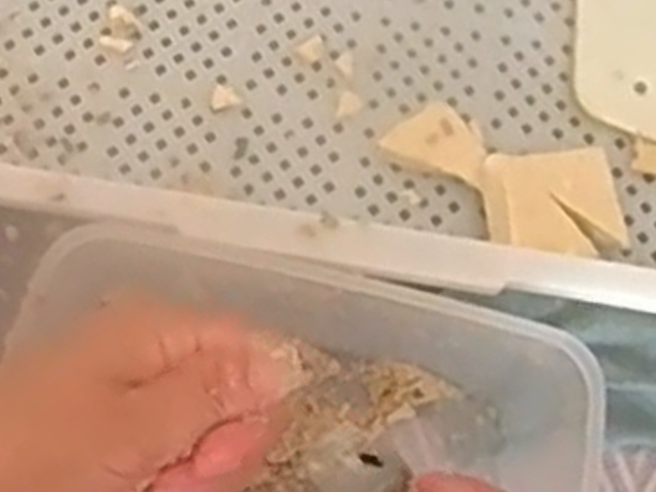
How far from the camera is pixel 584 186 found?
485 mm

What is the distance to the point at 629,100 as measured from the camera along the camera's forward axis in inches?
20.15

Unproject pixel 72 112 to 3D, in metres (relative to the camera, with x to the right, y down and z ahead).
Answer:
(-0.110, -0.058, 0.493)

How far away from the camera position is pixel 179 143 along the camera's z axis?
0.496 meters

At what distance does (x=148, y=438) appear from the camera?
1.080 feet

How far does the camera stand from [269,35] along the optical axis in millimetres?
511

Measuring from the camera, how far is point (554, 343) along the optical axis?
403mm

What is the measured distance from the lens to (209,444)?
1.095 ft

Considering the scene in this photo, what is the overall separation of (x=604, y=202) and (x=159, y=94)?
193mm

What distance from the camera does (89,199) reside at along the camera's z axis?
436 mm

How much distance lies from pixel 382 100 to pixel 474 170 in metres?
0.055

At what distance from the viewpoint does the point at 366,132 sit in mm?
503

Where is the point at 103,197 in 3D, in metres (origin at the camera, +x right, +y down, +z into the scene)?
(-0.085, -0.019, 0.435)

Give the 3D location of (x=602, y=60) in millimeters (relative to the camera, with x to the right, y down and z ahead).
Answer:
(119, -81, 517)
